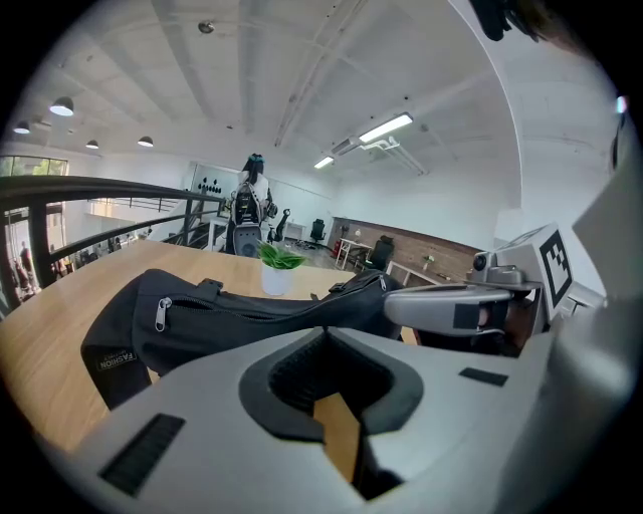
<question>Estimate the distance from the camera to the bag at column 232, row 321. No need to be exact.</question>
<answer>13 centimetres.</answer>
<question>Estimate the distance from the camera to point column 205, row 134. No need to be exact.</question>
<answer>384 centimetres.</answer>
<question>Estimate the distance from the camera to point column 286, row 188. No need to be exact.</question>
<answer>551 centimetres.</answer>
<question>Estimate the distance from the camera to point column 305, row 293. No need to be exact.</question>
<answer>53 centimetres.</answer>
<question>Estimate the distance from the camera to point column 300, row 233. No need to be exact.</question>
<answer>606 centimetres.</answer>
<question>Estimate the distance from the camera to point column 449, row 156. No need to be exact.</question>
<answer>214 centimetres.</answer>
